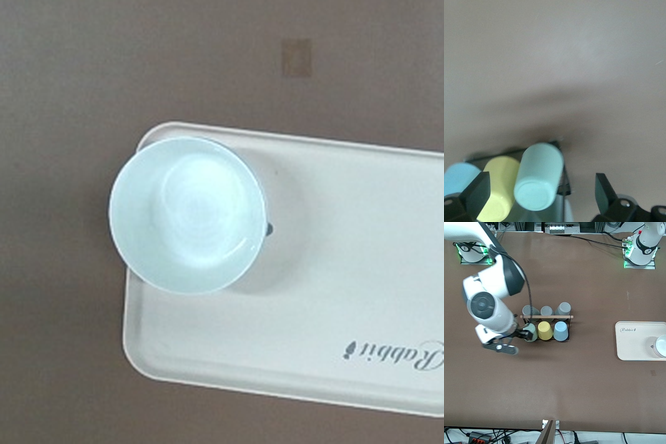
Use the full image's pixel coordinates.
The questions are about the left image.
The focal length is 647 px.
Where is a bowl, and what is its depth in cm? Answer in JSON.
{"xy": [190, 213], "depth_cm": 52.5}
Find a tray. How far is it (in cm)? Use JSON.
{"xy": [391, 268], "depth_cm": 53.6}
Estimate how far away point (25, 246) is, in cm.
55.5
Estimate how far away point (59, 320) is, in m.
0.563
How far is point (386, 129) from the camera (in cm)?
51.9
